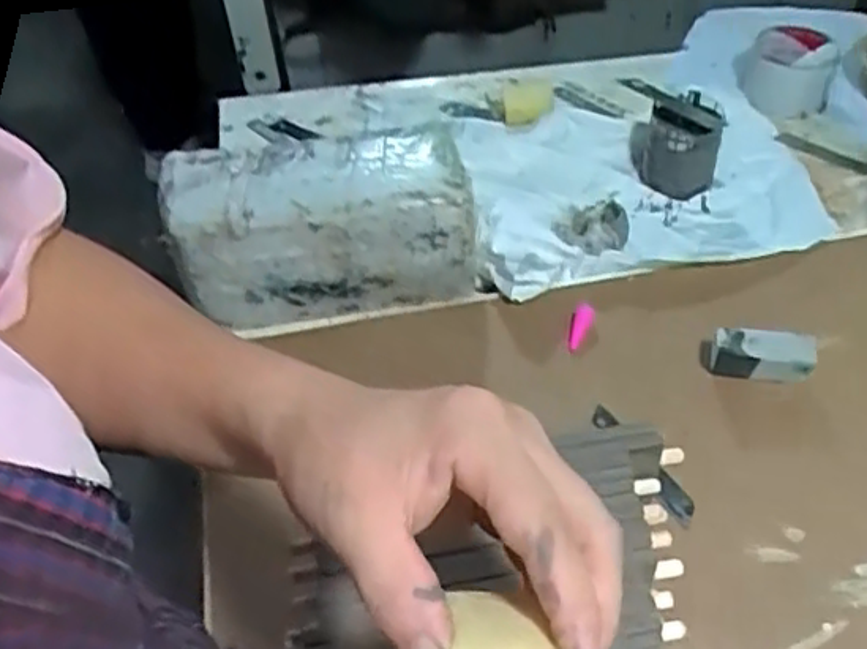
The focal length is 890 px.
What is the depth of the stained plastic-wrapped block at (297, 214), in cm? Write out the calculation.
Endpoints: (169, 246), (475, 212)
Real size: about 22.9 cm
Size in pixels = sqrt((475 - 169)^2 + (246 - 212)^2) = 308 px
Distance = focal length * real size / size in pixels = 890 * 22.9 / 308 = 66.2 cm
